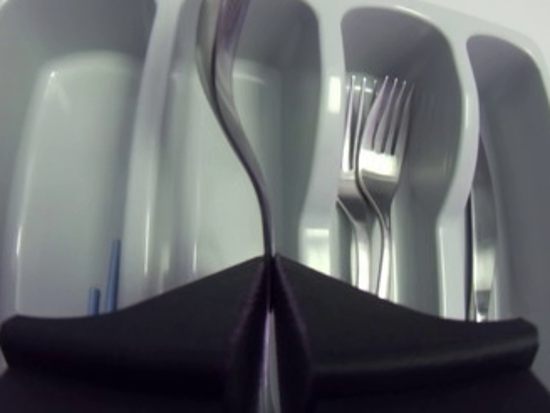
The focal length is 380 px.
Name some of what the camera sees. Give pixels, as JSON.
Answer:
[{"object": "spoon", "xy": [232, 32]}]

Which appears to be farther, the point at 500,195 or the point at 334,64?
the point at 500,195

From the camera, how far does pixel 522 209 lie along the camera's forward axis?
0.176m

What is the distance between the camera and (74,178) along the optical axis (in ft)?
0.526

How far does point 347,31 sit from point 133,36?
98 millimetres

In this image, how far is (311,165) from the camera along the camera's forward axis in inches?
5.60

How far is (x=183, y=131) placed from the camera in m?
0.169

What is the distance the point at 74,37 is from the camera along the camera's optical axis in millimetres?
154

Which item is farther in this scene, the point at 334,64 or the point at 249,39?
the point at 249,39

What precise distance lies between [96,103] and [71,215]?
5.7 cm

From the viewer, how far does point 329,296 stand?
6.7 cm

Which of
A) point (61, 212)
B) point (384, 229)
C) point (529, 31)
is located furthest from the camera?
point (529, 31)

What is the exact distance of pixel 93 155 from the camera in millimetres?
164

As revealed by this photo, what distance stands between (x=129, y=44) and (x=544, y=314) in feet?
0.812

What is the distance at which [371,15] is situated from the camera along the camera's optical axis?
0.148 metres

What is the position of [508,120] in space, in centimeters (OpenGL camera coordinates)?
(13.4, 4.6, -18.5)

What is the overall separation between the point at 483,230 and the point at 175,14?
18.6cm

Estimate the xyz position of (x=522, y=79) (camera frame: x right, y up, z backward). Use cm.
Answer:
(13.8, 6.6, -17.0)
